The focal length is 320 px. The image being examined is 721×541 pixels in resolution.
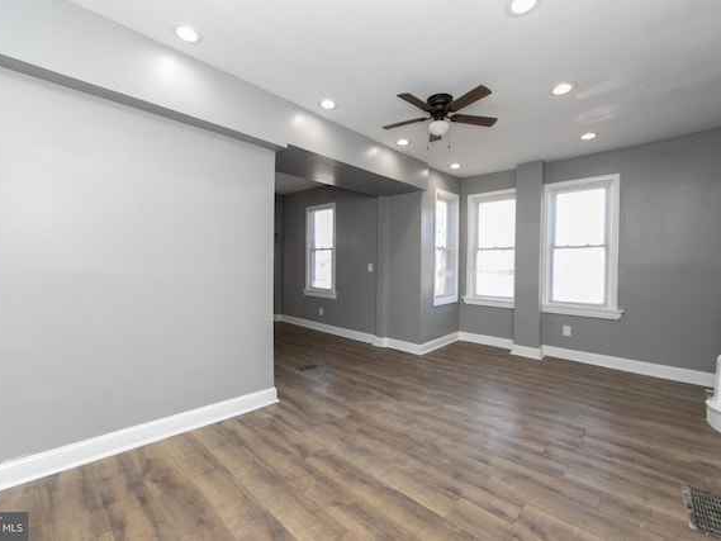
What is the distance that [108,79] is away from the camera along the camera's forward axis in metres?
1.92

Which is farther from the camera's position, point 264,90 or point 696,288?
point 696,288

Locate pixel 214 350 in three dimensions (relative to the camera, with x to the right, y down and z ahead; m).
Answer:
(-1.21, 0.66, 2.59)

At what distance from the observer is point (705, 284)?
375 cm

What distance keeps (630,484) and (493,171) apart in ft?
14.0

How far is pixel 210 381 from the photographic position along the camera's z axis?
257 centimetres

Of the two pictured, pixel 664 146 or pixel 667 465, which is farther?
pixel 664 146

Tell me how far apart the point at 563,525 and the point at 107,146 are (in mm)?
3457

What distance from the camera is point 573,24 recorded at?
2021mm

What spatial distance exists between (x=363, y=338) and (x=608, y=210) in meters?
3.89

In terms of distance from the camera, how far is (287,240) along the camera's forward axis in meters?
6.90

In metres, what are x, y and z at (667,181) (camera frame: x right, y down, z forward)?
(3.56, -1.04, 3.94)

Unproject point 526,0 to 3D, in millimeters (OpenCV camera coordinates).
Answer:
(897, -1473, 1801)

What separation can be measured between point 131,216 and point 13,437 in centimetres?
146

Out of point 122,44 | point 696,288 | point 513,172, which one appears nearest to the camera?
point 122,44

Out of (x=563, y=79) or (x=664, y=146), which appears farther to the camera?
(x=664, y=146)

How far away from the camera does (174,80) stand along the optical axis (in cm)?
220

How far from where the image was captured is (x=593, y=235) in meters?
4.46

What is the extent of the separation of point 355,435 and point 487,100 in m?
3.04

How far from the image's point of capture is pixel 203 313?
252cm

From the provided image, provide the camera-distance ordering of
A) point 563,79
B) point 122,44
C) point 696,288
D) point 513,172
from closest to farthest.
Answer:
point 122,44 → point 563,79 → point 696,288 → point 513,172

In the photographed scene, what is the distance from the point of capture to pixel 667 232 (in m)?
3.95

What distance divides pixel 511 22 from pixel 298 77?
4.99 ft
